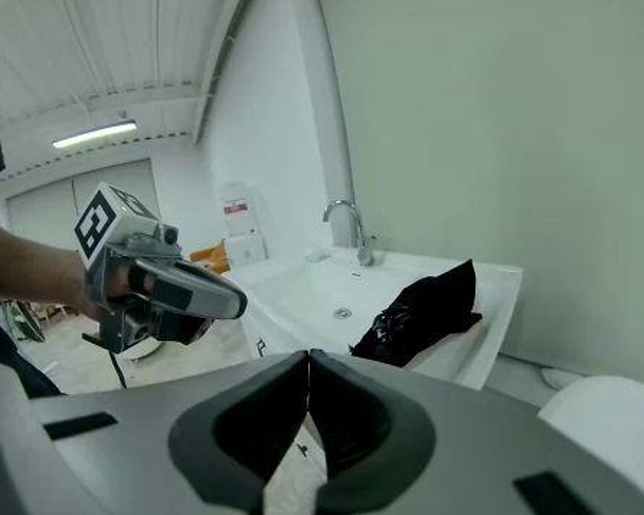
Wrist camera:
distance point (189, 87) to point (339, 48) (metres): 2.4
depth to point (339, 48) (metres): 0.8
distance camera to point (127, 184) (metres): 3.0
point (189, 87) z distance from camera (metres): 2.0
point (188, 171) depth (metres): 3.5
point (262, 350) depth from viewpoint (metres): 0.8
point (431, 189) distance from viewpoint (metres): 0.7
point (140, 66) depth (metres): 1.3
